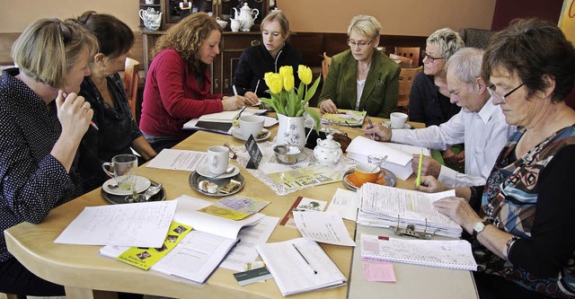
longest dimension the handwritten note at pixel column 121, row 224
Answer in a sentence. The length of the handwritten note at pixel column 121, row 224 is about 0.28 metres.
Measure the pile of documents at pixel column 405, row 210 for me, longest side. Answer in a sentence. The estimate for the length of the pile of documents at pixel column 405, row 210 is 0.27 metres.
